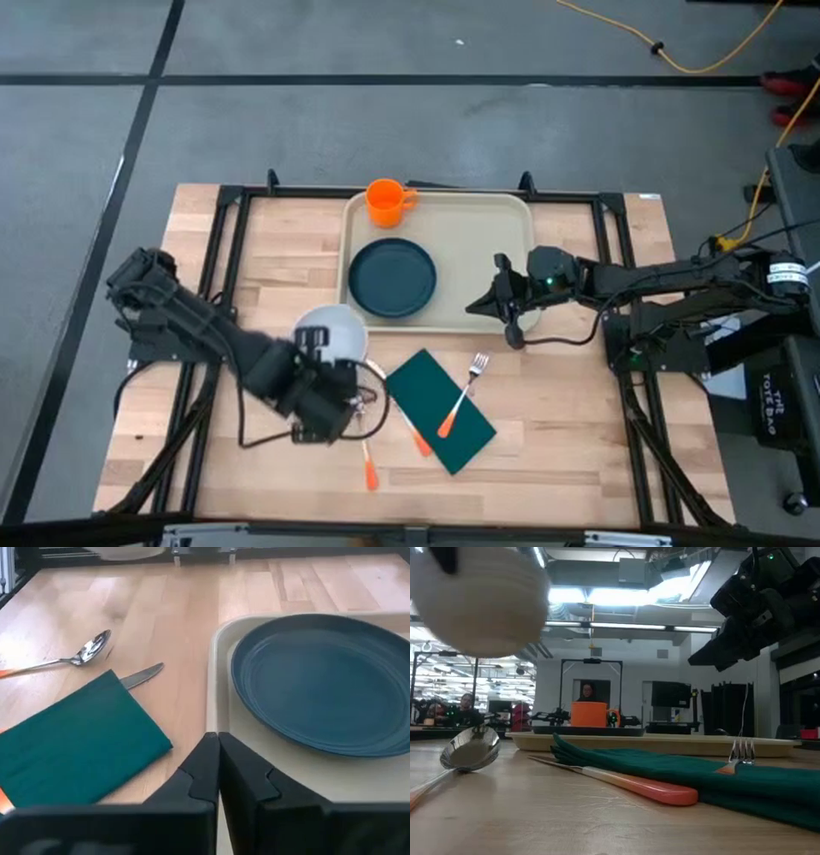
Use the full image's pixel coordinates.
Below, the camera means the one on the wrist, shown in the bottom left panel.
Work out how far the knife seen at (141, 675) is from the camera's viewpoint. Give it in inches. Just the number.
12.8

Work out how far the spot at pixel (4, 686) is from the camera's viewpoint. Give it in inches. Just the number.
12.8

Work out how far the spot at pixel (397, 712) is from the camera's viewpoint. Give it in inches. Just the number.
10.3

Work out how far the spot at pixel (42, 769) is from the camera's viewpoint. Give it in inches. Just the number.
9.5

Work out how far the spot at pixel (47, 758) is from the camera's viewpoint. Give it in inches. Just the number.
9.7

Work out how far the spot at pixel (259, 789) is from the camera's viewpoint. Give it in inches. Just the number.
2.6

